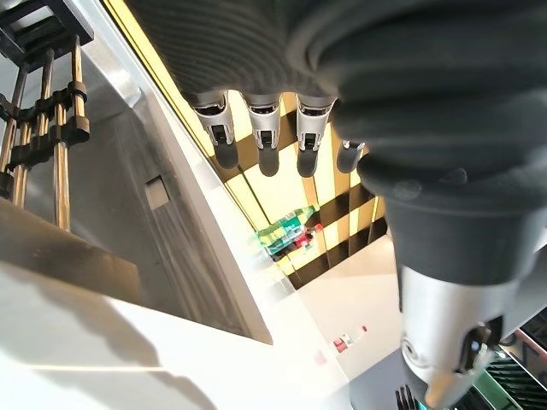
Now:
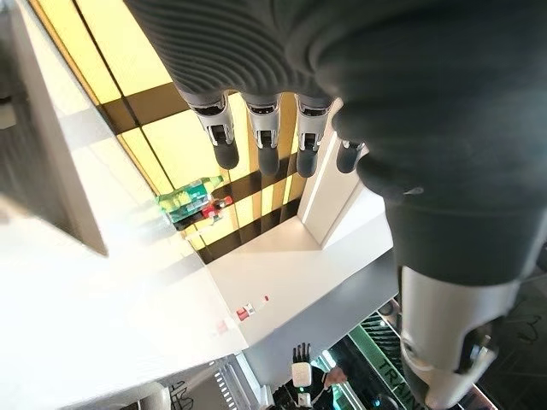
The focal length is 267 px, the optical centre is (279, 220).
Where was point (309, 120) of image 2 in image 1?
on the gripper
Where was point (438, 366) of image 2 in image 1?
on the gripper
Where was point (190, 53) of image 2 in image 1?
on the gripper
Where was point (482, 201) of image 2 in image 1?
on the gripper
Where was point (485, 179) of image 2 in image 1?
on the gripper
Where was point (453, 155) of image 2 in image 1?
on the gripper
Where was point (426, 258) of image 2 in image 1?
on the gripper
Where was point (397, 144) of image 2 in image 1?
on the gripper
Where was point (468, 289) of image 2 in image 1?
on the gripper
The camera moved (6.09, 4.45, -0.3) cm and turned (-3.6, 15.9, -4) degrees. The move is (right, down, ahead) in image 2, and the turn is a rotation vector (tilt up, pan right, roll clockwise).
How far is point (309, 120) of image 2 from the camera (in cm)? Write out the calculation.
Match in image 1: it moves with the camera, so can't triangulate
Depth: about 15.5 cm
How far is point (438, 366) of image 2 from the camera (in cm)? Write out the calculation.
Match in image 1: it moves with the camera, so can't triangulate
Depth: about 10.5 cm
